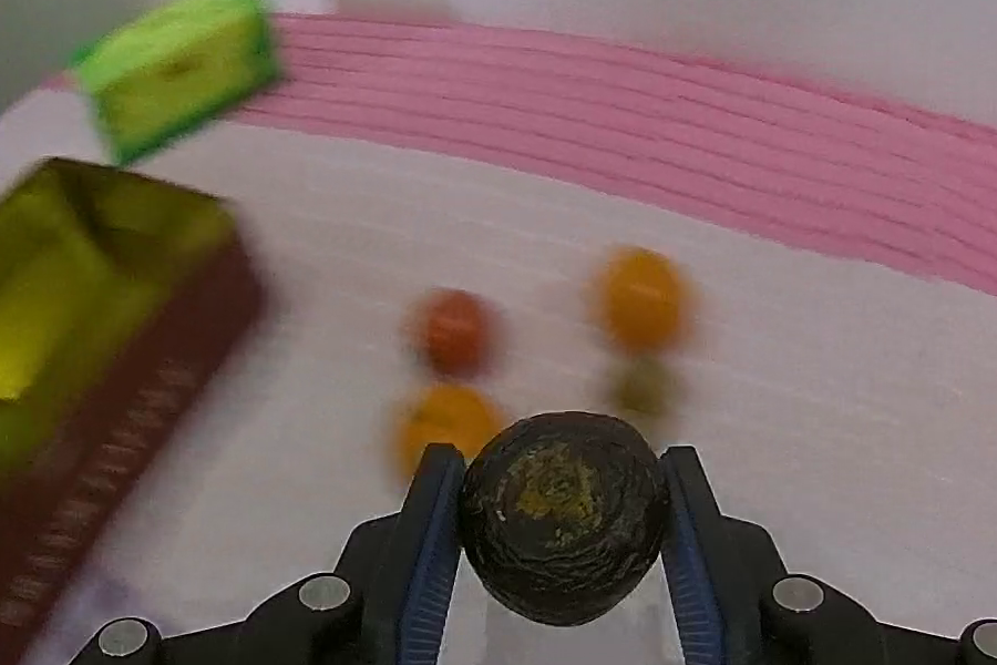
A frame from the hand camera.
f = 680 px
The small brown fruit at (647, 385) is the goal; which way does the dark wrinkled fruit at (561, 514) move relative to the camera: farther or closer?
farther
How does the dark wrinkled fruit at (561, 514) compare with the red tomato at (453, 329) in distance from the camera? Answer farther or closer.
closer
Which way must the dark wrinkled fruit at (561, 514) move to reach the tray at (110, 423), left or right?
left
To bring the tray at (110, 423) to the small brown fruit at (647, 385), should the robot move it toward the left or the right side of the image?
right
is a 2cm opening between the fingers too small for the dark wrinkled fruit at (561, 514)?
yes
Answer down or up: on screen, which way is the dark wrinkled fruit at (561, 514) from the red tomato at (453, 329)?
down
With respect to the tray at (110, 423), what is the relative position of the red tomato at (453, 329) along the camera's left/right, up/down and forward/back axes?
right by 11.8cm, then up by 3.3cm, then forward by 3.6cm
